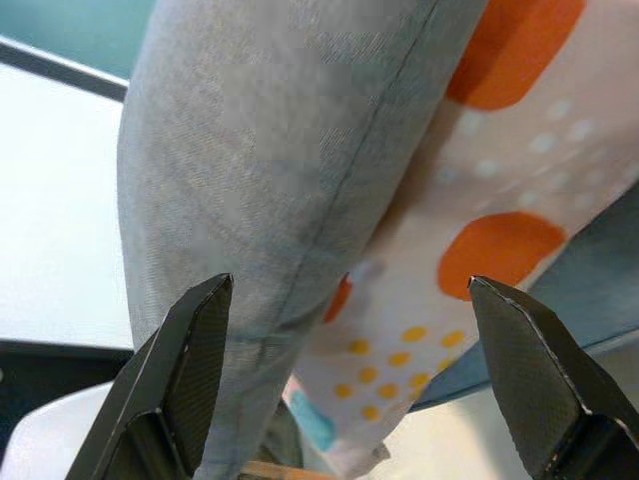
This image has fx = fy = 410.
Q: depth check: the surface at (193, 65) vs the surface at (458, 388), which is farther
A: The surface at (458, 388).
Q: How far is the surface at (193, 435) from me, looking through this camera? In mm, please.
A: 80 millimetres.
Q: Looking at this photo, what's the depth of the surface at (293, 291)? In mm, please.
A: 167 millimetres.
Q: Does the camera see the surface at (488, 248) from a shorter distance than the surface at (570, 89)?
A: No.
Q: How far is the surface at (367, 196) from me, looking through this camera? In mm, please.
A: 153 millimetres.
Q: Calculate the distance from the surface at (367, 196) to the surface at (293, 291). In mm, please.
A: 50 millimetres.
